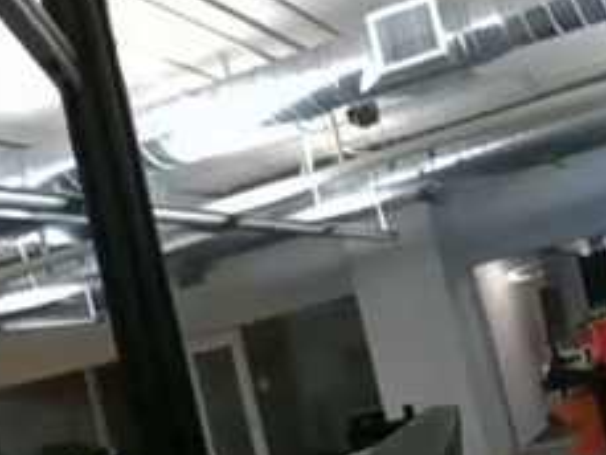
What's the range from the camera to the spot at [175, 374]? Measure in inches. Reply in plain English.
From the viewpoint of this photo, the spot at [175, 374] is 24.4 inches away.
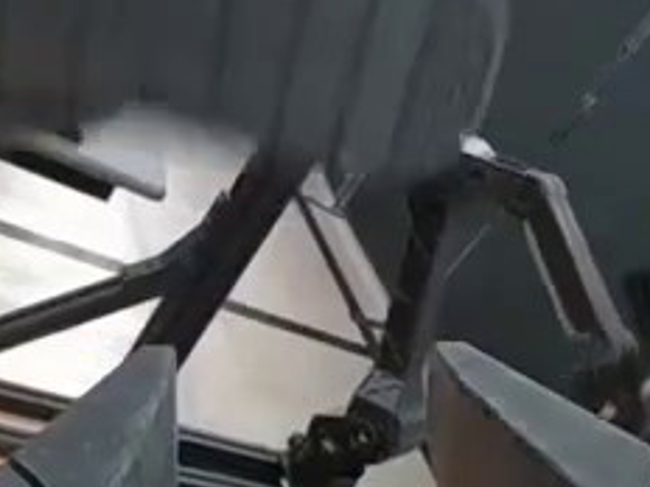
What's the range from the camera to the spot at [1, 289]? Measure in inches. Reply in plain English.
From the viewpoint of this photo, the spot at [1, 289] is 97.7 inches away.
